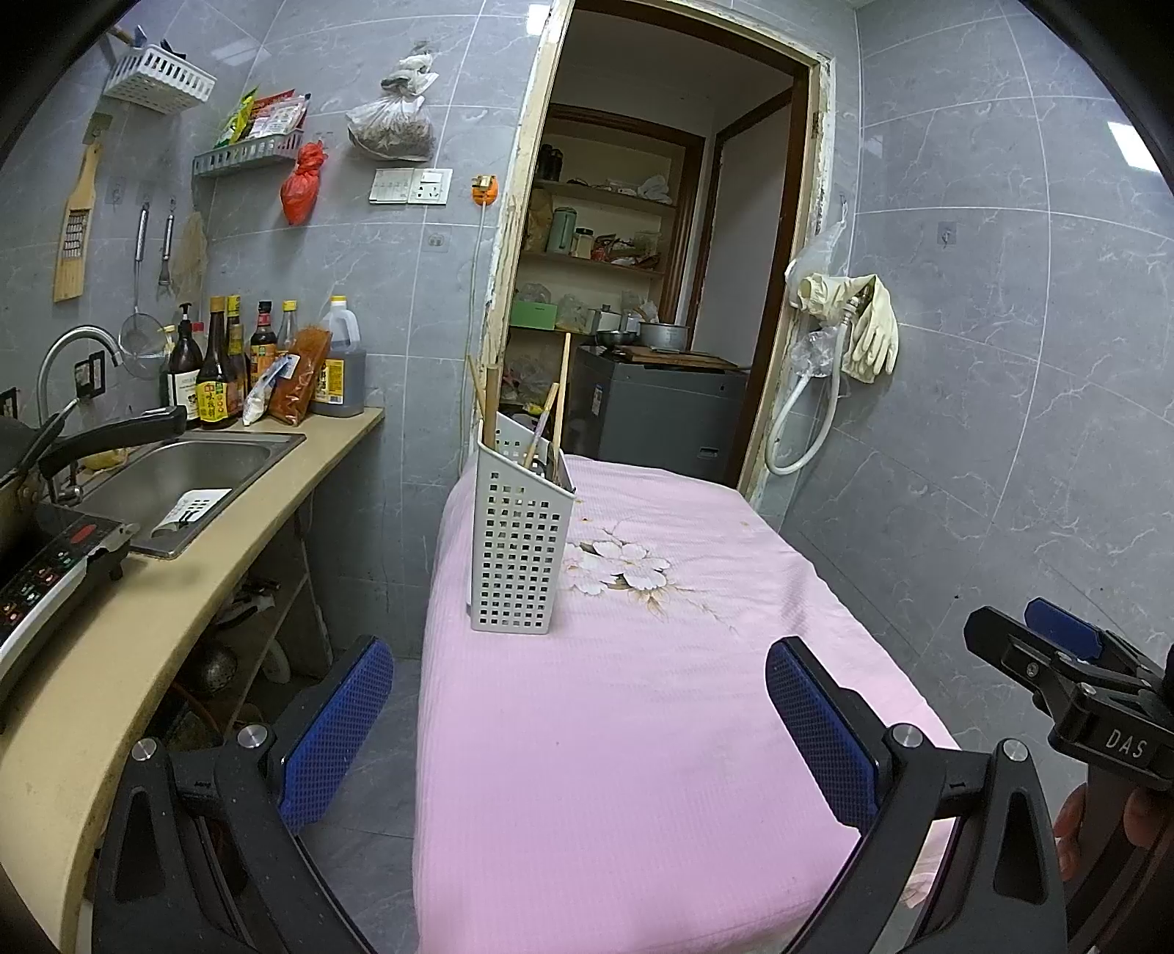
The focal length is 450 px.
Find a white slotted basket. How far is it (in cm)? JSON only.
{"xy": [519, 511], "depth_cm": 33.0}
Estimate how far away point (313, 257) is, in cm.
74.1
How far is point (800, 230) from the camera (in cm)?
88.5
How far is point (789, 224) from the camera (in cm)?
91.6
